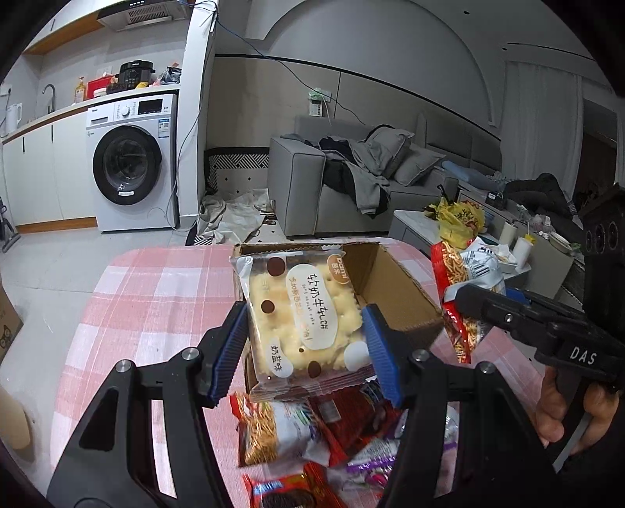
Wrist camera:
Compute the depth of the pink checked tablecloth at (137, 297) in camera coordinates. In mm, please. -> 396 millimeters
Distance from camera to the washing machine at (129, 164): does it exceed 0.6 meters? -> yep
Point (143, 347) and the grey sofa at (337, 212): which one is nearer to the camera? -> point (143, 347)
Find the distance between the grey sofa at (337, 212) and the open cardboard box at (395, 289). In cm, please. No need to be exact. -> 120 centimeters
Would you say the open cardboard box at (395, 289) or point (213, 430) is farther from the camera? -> the open cardboard box at (395, 289)
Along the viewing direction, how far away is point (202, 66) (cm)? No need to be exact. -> 112 centimeters
